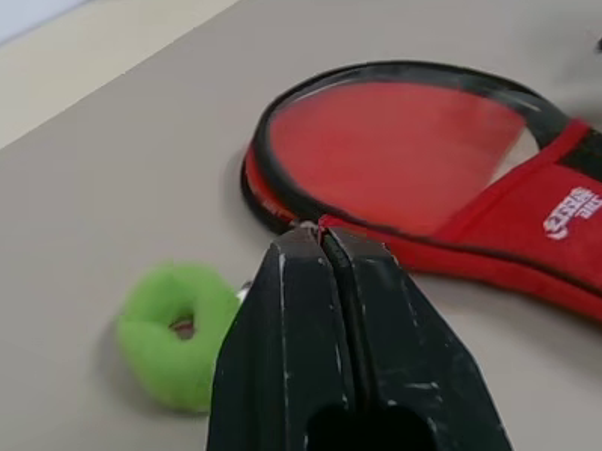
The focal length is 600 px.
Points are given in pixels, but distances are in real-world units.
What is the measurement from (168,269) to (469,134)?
0.611ft

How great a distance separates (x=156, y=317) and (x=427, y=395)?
0.708 feet

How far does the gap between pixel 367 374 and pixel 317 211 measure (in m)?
0.235

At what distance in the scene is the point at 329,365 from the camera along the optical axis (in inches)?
2.48

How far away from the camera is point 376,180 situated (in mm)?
317

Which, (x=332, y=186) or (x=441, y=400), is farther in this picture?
(x=332, y=186)

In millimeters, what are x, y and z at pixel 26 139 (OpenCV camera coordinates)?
(-215, -67, 450)

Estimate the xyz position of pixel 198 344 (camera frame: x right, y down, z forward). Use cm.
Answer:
(-4.3, 4.9, 24.6)

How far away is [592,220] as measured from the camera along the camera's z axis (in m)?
0.258

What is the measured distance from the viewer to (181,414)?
0.243m

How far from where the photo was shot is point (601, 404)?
0.751 feet

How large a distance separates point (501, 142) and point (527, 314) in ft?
0.367

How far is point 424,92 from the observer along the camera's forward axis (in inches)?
15.10

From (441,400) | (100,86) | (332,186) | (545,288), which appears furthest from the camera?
(100,86)

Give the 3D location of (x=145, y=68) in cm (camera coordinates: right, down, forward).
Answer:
(-13.9, -14.1, 51.9)

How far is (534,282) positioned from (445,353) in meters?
0.199

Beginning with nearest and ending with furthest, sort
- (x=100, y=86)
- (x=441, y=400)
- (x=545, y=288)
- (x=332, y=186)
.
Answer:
(x=441, y=400) < (x=545, y=288) < (x=332, y=186) < (x=100, y=86)

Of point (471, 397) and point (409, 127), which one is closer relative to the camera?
point (471, 397)

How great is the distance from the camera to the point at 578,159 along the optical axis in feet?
0.986

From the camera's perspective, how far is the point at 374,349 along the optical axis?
65 mm

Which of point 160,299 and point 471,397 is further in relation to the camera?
point 160,299

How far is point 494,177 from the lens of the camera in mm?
308

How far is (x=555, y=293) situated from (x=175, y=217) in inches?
8.14
